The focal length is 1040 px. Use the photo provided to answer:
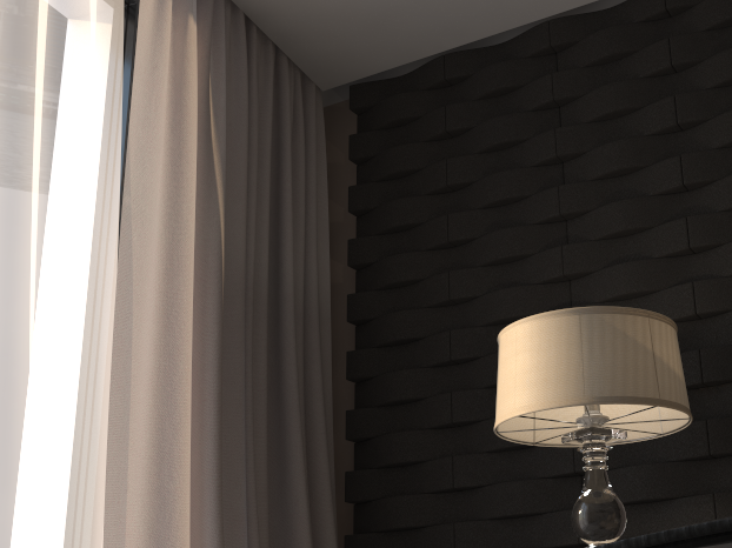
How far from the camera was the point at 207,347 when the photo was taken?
9.39 feet

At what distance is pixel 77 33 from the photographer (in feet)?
8.98

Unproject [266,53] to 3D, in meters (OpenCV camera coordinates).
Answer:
(-0.32, -0.73, 3.58)

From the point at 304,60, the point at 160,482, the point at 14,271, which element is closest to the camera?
the point at 14,271

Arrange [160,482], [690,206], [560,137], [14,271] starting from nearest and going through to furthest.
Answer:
[14,271] → [160,482] → [690,206] → [560,137]

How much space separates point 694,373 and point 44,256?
5.46 feet

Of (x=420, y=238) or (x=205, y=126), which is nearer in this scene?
(x=205, y=126)

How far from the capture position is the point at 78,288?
2586 millimetres

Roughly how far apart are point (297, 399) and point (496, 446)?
2.02 feet

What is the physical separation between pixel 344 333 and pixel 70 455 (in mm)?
1284

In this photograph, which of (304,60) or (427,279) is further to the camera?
(304,60)

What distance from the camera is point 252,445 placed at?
298 cm

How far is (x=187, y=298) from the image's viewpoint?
9.37 feet

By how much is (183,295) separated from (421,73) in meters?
1.30

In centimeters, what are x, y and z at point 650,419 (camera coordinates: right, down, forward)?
(70, 36, 250)

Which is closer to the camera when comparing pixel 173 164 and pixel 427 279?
pixel 173 164

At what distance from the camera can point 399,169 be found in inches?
140

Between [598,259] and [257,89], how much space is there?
1.22m

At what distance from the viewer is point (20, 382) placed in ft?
7.76

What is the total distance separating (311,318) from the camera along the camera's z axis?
347 cm

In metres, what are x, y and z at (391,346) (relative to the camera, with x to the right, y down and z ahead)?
(0.08, 0.24, 3.41)

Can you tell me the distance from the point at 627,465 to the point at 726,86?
116cm

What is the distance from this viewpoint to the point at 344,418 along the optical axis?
3499 mm
